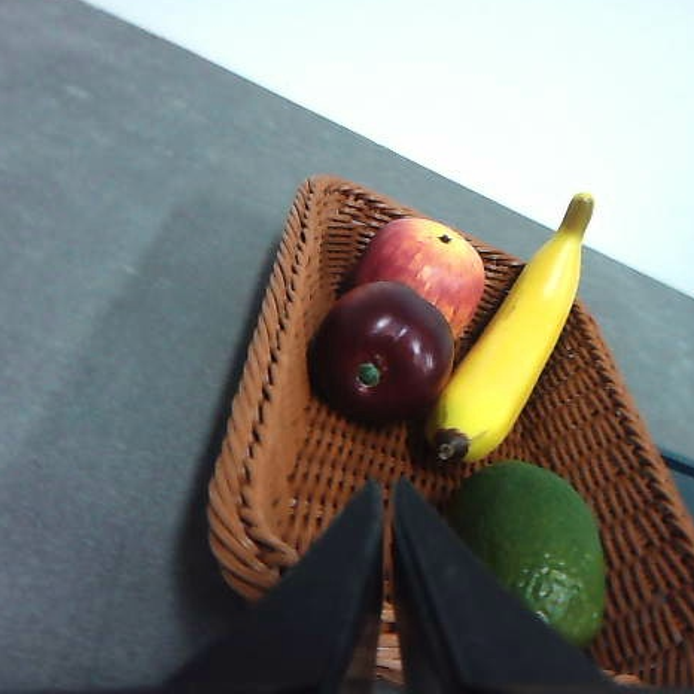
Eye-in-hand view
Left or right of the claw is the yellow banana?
right
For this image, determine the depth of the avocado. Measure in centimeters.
23.4 centimetres
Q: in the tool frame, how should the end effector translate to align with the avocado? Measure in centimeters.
5.1 centimetres right and 7.9 centimetres down
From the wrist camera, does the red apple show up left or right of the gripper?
right
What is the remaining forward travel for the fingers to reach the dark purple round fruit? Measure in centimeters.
16.7 centimetres
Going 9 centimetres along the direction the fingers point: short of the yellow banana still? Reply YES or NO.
YES
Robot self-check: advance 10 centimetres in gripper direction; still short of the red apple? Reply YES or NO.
YES
